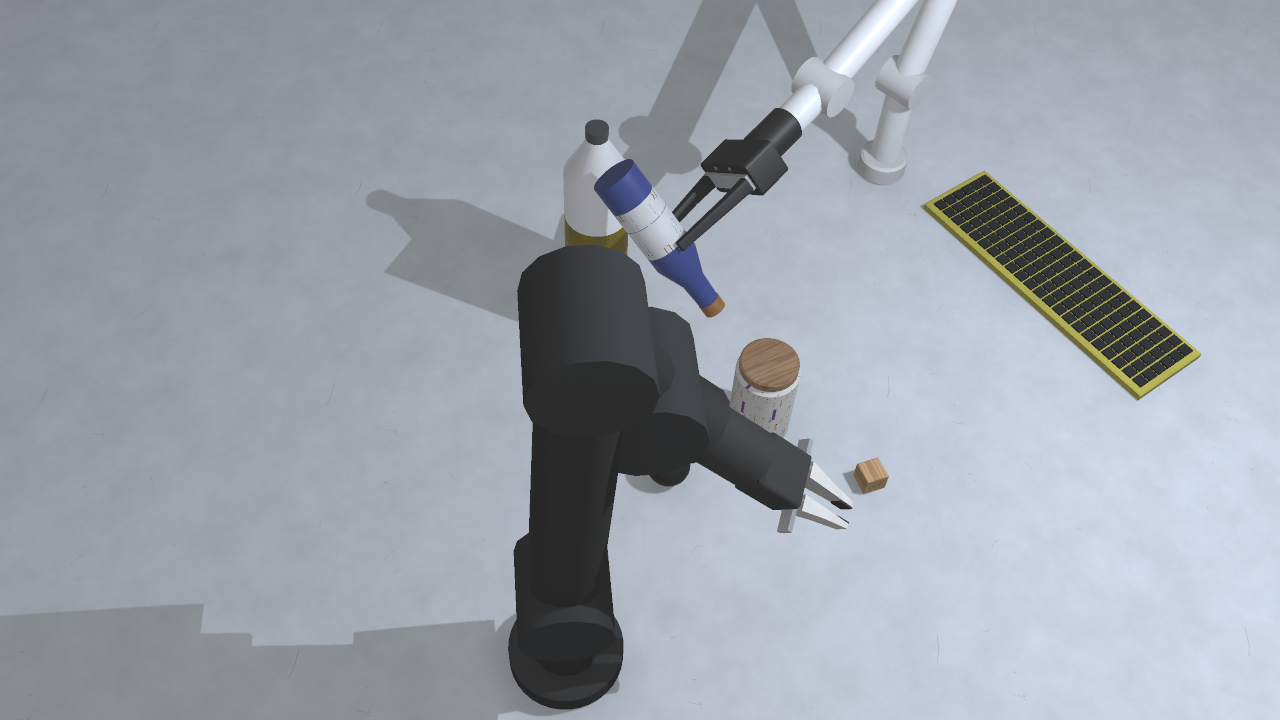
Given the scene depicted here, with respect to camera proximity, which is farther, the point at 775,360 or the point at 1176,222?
the point at 1176,222

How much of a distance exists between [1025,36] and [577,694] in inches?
56.19

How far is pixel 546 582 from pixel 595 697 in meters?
0.257

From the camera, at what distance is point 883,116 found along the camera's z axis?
6.025 feet

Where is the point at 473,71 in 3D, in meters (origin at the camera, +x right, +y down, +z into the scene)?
(-0.279, -0.484, 2.044)

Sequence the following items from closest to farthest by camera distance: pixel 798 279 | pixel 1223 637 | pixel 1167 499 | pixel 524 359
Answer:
1. pixel 524 359
2. pixel 1223 637
3. pixel 1167 499
4. pixel 798 279

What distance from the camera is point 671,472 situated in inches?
60.91

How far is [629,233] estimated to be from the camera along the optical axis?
4.978ft

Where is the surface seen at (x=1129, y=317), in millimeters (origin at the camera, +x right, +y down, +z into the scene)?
(706, -61, 1756)

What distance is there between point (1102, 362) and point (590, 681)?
857 millimetres

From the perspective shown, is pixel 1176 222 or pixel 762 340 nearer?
pixel 762 340

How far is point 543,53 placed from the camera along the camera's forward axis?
6.813 ft

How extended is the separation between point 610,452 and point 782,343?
569 mm

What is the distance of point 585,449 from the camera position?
39.45 inches

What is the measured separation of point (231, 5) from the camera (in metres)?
2.124

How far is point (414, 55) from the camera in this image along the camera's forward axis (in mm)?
2063

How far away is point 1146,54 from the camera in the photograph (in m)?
2.125
